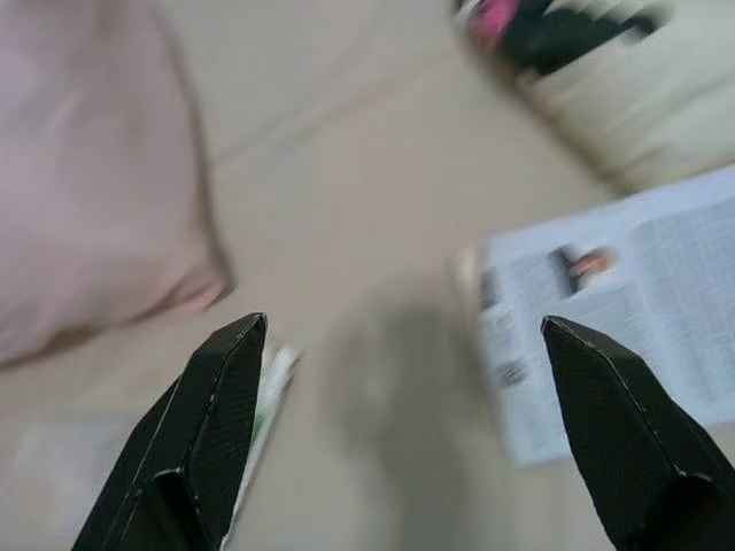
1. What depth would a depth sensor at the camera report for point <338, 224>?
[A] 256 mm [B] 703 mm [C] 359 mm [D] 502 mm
C
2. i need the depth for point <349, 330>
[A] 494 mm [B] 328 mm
B
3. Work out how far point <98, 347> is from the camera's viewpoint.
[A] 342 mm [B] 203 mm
A
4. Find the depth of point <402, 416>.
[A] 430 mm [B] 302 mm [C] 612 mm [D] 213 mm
B
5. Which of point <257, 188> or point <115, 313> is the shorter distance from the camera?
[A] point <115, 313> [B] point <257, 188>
A
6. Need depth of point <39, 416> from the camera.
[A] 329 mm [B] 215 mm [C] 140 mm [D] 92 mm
A
